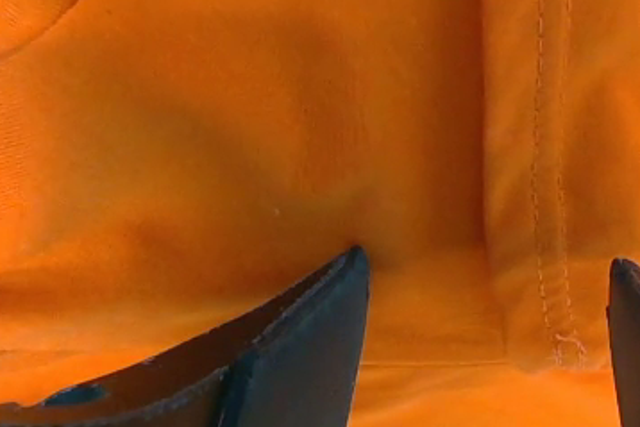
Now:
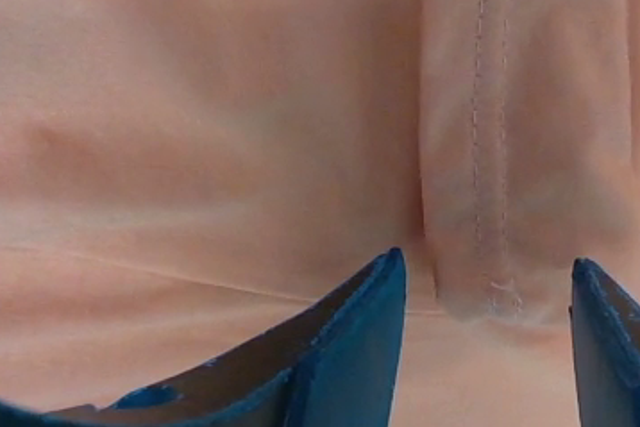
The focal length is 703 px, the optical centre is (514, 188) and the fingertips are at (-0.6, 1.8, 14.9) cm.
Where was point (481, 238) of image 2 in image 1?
[545, 292]
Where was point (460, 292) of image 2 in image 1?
[526, 345]
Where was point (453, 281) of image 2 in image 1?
[519, 335]
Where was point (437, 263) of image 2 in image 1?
[503, 319]
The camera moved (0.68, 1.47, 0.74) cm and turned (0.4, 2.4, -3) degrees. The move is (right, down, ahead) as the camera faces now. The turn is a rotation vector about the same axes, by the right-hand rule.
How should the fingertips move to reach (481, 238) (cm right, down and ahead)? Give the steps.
Match in image 1: (545, 292)
Lens distortion: small
Without the rotation = (545, 292) rotated by (-0.4, -2.4, 3) degrees = (510, 298)
Disparity in y = 298 − 238 = 60 px
Pixels from centre = 298 − 188 = 110 px
Depth = (focal length × move down − pixels from centre × move ahead) ÷ disparity = (703 × 1.47 − 110 × 0.74) ÷ 60 = (1033.41 − 81.4) ÷ 60 = 952.01 ÷ 60 = 15.9 cm
Right of the camera = (x − centre x) × depth ÷ focal length = (481 − 514) × 15.9 ÷ 703 = -0.7 cm
Down from the camera = (y − centre y) × depth ÷ focal length = (238 − 188) × 15.9 ÷ 703 = 1.1 cm
Offset = (right, down, depth) − fingertips = (-0.7, 1.1, 15.9) − (-0.6, 1.8, 14.9) = (-0.1, -0.7, 1.0) cm
Between the fingers? maybe
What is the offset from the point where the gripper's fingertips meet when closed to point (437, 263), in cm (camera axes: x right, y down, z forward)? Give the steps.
Match in image 1: (503, 319)
Lens distortion: small
Without the rotation = (503, 319) rotated by (-0.4, -2.4, 3) degrees = (466, 323)
Disparity in y = 323 − 263 = 60 px
Pixels from centre = 323 − 188 = 135 px
Depth = (focal length × move down − pixels from centre × move ahead) ÷ disparity = (703 × 1.47 − 135 × 0.74) ÷ 60 = (1033.41 − 99.9) ÷ 60 = 933.51 ÷ 60 = 15.6 cm
Right of the camera = (x − centre x) × depth ÷ focal length = (437 − 514) × 15.6 ÷ 703 = -1.7 cm
Down from the camera = (y − centre y) × depth ÷ focal length = (263 − 188) × 15.6 ÷ 703 = 1.7 cm
Offset = (right, down, depth) − fingertips = (-1.7, 1.7, 15.6) − (-0.6, 1.8, 14.9) = (-1.1, -0.1, 0.7) cm
Between the fingers? yes
